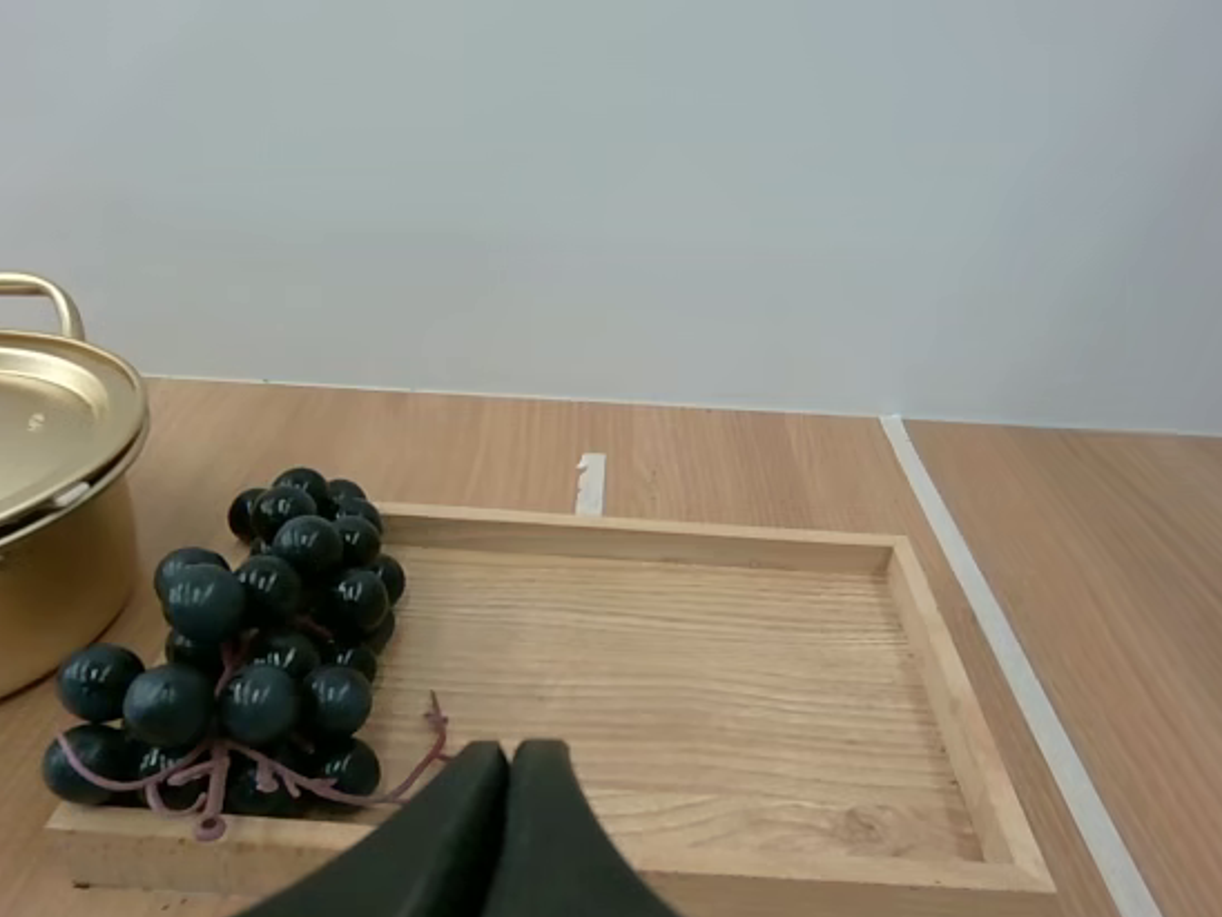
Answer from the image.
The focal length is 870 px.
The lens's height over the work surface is 219 mm.
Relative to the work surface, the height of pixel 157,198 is 98 mm.
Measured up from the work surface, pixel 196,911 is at 0 mm.
